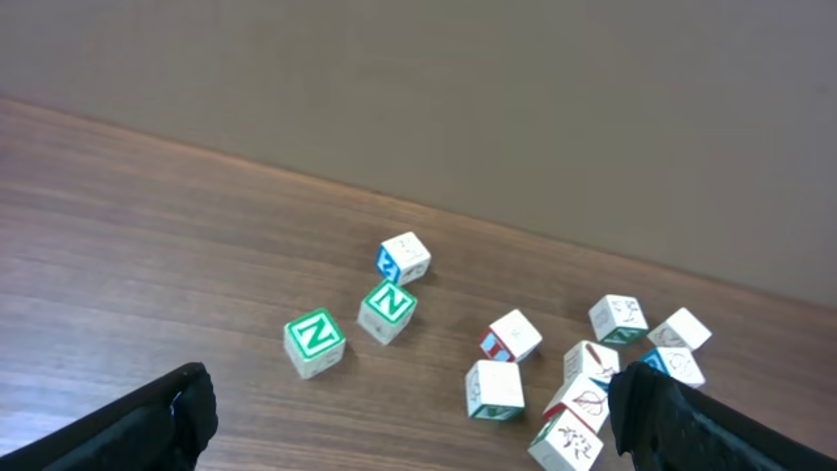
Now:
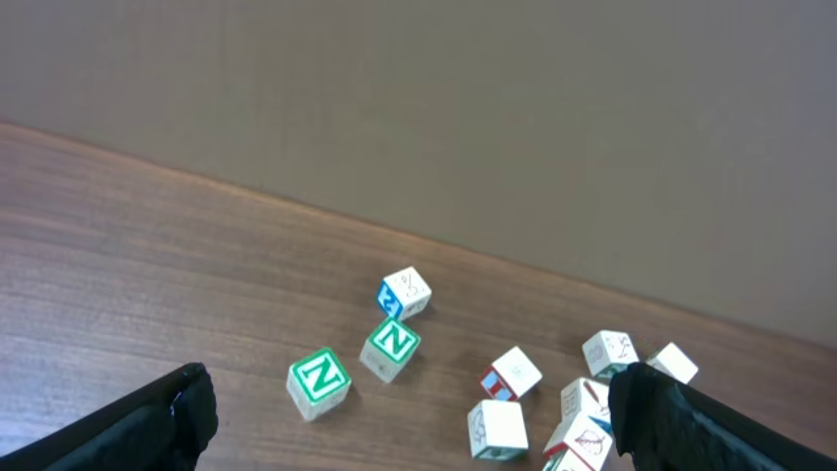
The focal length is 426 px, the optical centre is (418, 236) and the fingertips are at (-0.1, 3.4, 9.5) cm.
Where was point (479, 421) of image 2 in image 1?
[475, 381]
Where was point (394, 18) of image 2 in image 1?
out of view
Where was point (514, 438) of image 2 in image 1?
[510, 398]
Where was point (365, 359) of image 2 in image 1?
[363, 321]
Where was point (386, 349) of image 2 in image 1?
[382, 311]
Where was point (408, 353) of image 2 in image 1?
[404, 315]
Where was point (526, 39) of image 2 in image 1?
out of view
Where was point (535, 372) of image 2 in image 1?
[535, 334]
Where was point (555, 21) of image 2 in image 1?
out of view
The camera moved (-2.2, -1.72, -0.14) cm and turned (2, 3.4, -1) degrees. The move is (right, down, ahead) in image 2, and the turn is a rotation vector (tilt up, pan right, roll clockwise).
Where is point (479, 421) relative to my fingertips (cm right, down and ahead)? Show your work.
Same point in image 1: (475, 381)
Lens distortion: small
Without the rotation = (475, 381) rotated by (-2, -3.4, 1) degrees = (447, 398)
Shift in x = 447 − 479 = -32 px
Pixels from centre = 447 − 418 = 29 px
Depth = (focal length × move right − pixels from centre × move ahead) / shift = (426 × (-2.2) − 29 × (-0.14)) / (-32) = (-937.2 − (-4.06)) / (-32) = -933.14 / (-32) = 29.2 cm
Right of the camera = (x − centre x) × depth / focal length = (479 − 418) × 29.2 / 426 = 4.2 cm
Down from the camera = (y − centre y) × depth / focal length = (421 − 236) × 29.2 / 426 = 12.7 cm
Offset = (right, down, depth) − fingertips = (4.2, 12.7, 29.2) − (-0.1, 3.4, 9.5) = (4.3, 9.3, 19.7) cm
Between the fingers? no
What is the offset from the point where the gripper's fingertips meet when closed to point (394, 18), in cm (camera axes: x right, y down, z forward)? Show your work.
Same point in image 1: out of view, so can't triangulate
Depth by eye ≈ 28.5 cm
Right of the camera = (x − centre x) × depth / focal length = (394 − 418) × 28.5 / 426 = -1.6 cm
Down from the camera = (y − centre y) × depth / focal length = (18 − 236) × 28.5 / 426 = -14.6 cm
Offset = (right, down, depth) − fingertips = (-1.6, -14.6, 28.5) − (-0.1, 3.4, 9.5) = (-1.5, -18.0, 19.0) cm
Between the fingers? no
